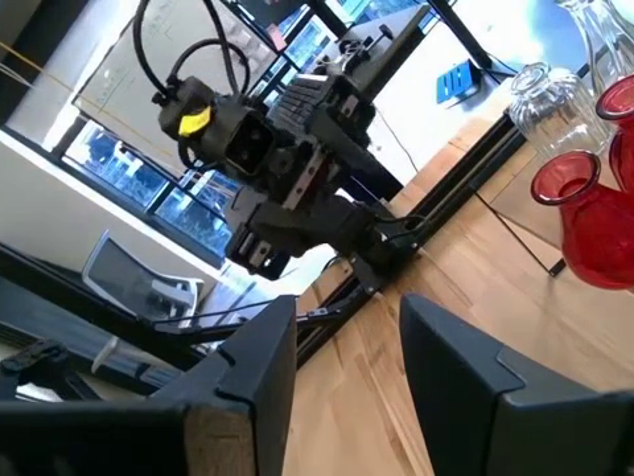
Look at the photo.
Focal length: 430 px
the spot at (396,374) z-depth: 2.0ft
excess range of the spot at (25,61) relative to the spot at (328,120): 9.0ft
camera range to the spot at (348,279): 2.7ft
depth of the spot at (89,368): 9.2ft
camera-to-spot at (452,127) distance: 7.9ft
sensor-to-spot at (443,127) distance: 8.1ft
point-to-point distance the spot at (328,120)–the spot at (25,61): 12.1ft
